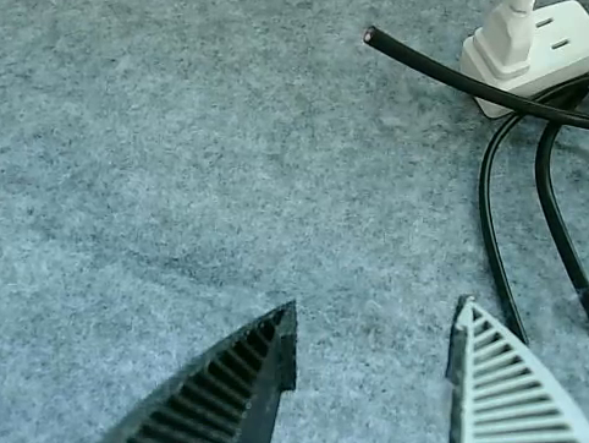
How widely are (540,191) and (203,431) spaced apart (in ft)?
0.52

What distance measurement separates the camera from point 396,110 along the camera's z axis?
0.766 ft

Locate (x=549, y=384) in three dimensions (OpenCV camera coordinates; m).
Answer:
(0.047, 0.030, 0.099)

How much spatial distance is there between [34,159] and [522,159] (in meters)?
0.19

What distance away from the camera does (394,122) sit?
230 millimetres

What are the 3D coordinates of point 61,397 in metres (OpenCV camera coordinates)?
(-0.074, 0.056, 0.177)

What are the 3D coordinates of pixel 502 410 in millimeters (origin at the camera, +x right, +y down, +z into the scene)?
(37, 34, 95)

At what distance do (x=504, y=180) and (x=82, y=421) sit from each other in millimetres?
171

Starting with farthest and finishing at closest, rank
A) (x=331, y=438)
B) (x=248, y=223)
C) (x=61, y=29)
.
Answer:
(x=61, y=29) > (x=248, y=223) > (x=331, y=438)

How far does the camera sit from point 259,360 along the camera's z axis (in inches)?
4.25

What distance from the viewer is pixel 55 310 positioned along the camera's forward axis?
0.631 feet

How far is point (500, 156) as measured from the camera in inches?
8.57

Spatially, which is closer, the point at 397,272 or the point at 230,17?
the point at 397,272

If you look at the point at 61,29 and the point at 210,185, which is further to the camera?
the point at 61,29

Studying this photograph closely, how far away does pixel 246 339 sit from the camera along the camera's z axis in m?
0.11

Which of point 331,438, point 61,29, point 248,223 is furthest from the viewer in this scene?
point 61,29

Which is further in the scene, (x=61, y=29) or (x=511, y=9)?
(x=61, y=29)

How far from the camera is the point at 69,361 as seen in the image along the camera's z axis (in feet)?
0.60

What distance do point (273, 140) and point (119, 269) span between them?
7.9 cm

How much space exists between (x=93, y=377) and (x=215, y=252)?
5.7 centimetres

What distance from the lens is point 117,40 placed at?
258 mm

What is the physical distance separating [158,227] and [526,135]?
150mm

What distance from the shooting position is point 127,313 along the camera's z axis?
19.1 centimetres
